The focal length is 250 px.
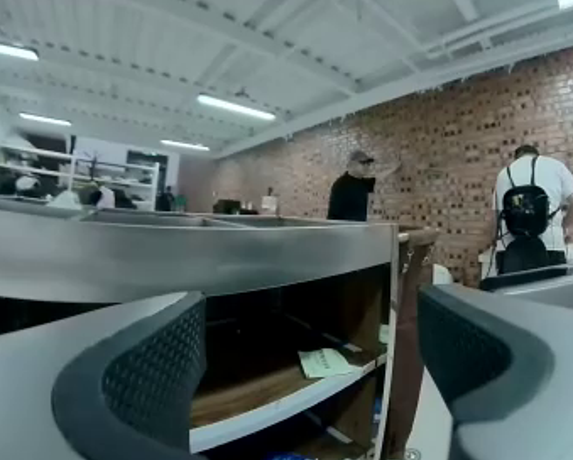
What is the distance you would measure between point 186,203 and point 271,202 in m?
2.012

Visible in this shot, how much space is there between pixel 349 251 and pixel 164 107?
5.062 meters

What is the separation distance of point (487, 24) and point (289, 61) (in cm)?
213.9

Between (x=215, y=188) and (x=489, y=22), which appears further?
(x=215, y=188)

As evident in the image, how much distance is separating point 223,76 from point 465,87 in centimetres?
325.7

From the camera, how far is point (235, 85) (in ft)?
11.672

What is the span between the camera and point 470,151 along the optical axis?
2.071m

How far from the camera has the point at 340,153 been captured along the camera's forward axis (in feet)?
11.697

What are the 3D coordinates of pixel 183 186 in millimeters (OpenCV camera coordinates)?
(-2195, -843, 5256)

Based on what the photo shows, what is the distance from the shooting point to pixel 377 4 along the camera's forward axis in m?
1.376

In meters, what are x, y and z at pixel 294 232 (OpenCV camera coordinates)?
(0.012, 0.004, 0.363)

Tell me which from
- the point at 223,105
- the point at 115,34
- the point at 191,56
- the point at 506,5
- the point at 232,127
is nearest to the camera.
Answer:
the point at 506,5

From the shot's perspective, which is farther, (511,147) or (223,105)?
(223,105)

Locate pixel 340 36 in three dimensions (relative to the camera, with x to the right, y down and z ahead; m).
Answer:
(0.553, -2.060, 2.178)

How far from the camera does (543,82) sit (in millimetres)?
1358

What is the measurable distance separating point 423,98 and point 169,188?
491.1 cm

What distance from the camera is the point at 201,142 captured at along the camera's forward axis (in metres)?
4.928

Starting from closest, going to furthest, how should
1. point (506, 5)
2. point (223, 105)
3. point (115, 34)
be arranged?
point (506, 5) < point (115, 34) < point (223, 105)

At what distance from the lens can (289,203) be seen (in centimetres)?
459.4

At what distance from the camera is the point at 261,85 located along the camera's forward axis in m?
3.509

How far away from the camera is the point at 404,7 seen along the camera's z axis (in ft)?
5.097

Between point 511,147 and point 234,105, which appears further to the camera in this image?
point 234,105

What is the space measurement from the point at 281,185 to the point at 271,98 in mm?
1629
